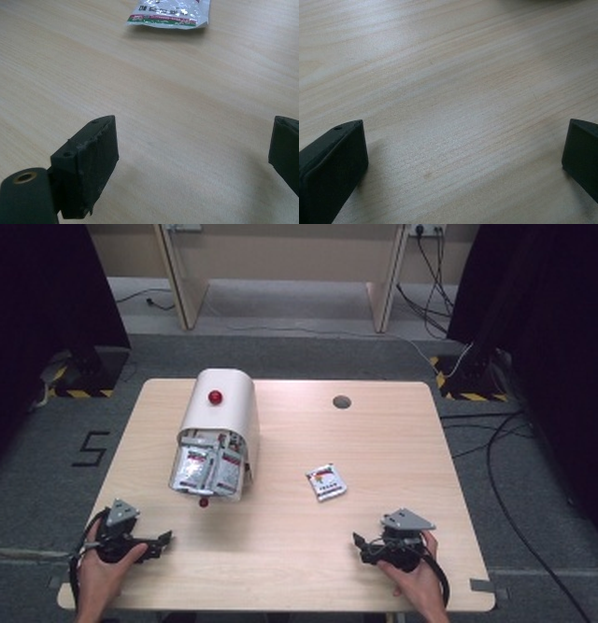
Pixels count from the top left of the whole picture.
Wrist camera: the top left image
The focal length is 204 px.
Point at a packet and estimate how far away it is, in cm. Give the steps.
Location: (171, 13)
Endpoints: (130, 15), (208, 15)
Apparent size = 208 - 130 = 78 px
True size ≈ 6.9 cm
Depth = focal length × true size / apparent size = 204 × 6.9 / 78 = 18.0 cm
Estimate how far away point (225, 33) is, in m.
0.176
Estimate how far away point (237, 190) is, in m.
0.105
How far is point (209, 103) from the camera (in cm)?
13.5
